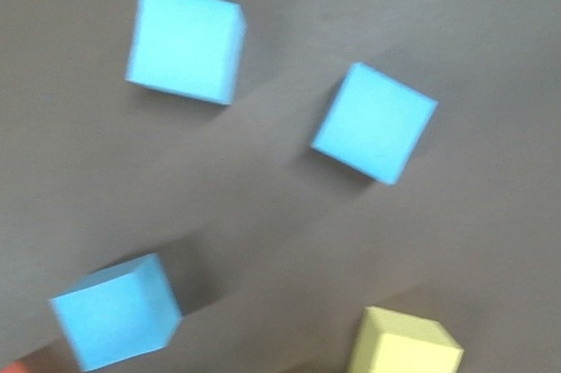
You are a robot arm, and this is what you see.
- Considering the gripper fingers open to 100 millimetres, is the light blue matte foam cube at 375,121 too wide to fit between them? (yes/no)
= no
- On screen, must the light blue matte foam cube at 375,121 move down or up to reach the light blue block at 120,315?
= down
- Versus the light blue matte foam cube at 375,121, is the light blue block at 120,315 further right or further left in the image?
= left
